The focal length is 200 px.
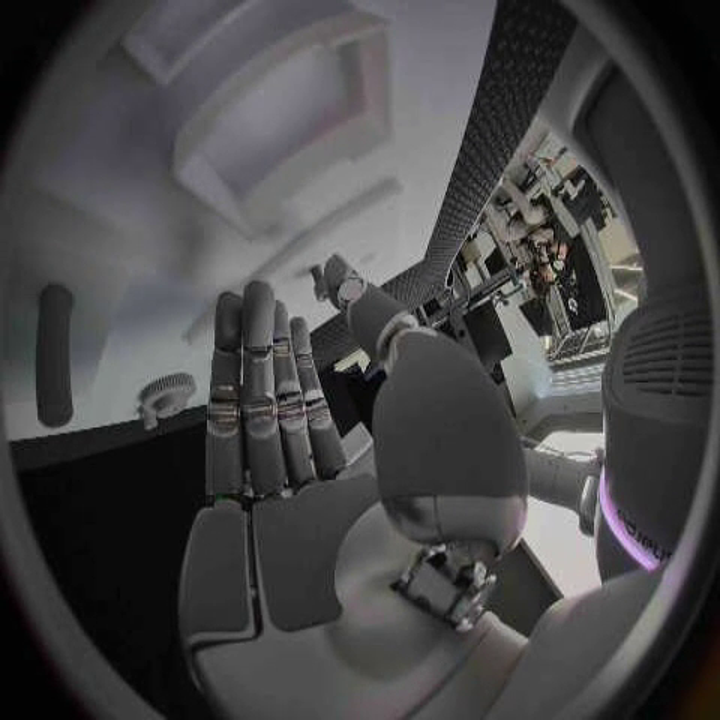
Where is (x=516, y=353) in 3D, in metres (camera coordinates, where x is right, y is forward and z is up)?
(2.904, 2.927, 0.081)

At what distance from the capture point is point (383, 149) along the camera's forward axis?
81 millimetres

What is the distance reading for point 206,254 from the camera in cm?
7.9

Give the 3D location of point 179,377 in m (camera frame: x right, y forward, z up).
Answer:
(-0.170, 0.149, -0.014)

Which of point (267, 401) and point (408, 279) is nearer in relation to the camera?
point (267, 401)

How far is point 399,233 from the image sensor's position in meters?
0.166

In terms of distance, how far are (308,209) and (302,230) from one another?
0.014 m

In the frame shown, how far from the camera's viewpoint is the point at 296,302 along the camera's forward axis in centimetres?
17.6

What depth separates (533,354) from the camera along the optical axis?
2.755 meters

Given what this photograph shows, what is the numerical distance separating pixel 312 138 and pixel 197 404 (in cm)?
31.1

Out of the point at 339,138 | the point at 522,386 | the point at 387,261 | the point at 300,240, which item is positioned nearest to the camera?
the point at 339,138

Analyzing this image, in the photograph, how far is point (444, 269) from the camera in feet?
1.241

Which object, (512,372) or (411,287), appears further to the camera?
(512,372)

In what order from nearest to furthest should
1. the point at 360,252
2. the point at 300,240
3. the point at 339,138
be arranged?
1. the point at 339,138
2. the point at 300,240
3. the point at 360,252

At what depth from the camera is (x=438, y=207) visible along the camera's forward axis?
6.17 inches

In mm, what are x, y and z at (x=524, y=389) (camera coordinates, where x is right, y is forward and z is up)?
(3130, 2930, -451)

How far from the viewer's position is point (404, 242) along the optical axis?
0.616ft

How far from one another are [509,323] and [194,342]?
4.039m

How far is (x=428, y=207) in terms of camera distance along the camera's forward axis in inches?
5.91

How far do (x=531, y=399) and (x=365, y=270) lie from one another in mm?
4274

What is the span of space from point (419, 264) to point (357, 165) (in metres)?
0.221

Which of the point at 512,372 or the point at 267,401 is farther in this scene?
the point at 512,372

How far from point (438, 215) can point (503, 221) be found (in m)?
2.691
